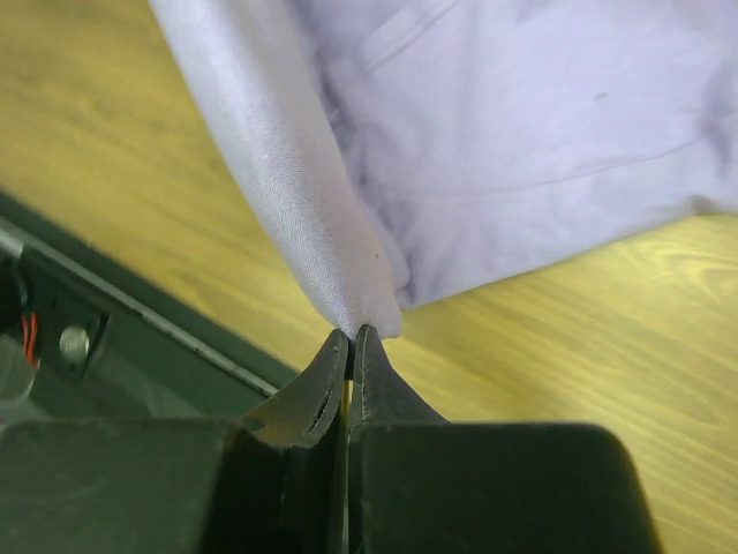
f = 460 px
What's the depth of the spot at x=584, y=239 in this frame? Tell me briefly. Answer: 28 cm from the camera.
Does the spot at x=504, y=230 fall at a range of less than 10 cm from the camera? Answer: no
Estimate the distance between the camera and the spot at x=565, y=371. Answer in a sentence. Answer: Its depth is about 29 cm.
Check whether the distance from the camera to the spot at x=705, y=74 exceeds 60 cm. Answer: no
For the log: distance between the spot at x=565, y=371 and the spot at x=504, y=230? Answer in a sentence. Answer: It comes to 10 cm.
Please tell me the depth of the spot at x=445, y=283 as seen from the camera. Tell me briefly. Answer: 31 cm or so.
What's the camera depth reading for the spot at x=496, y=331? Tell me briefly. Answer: Maybe 30 cm.
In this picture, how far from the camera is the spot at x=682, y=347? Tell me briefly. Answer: Maybe 27 cm.
